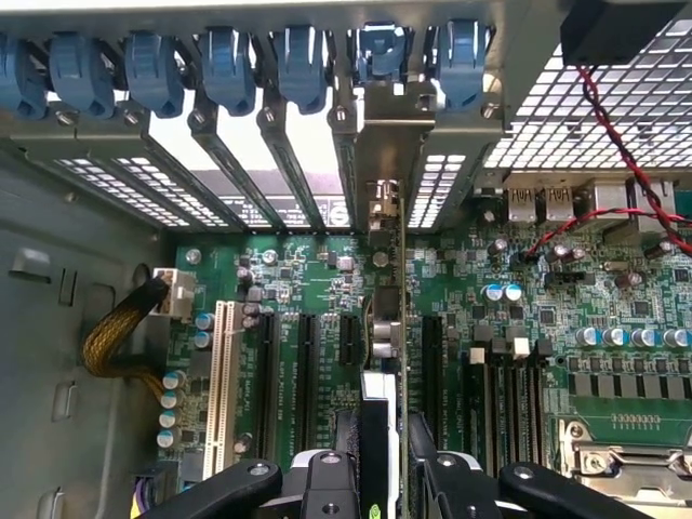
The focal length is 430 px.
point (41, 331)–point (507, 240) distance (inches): 8.1
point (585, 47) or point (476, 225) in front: point (585, 47)
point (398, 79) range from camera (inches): 4.5
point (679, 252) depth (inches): 8.4
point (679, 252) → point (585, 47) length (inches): 6.8
